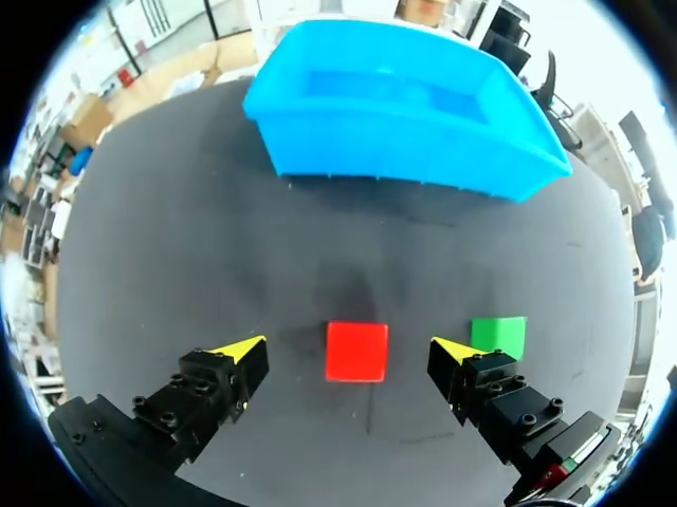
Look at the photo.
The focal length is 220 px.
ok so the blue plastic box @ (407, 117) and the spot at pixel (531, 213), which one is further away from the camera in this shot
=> spot at pixel (531, 213)
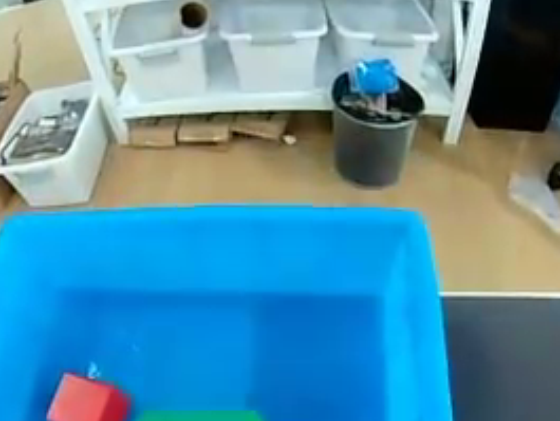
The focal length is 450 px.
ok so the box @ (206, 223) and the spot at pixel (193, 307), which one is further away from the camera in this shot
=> spot at pixel (193, 307)
